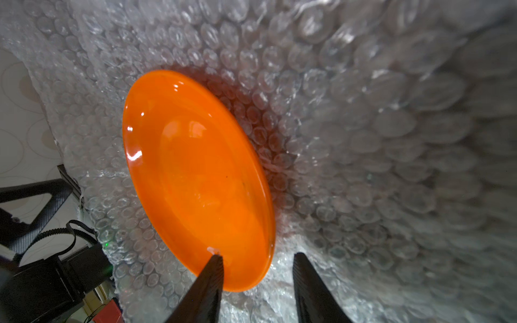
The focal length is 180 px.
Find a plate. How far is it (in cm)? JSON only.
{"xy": [195, 178], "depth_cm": 13.6}
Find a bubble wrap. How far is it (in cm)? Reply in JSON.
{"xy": [363, 111], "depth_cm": 6.8}
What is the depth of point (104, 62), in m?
0.131
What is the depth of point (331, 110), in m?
0.074
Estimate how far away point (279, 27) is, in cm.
6.3
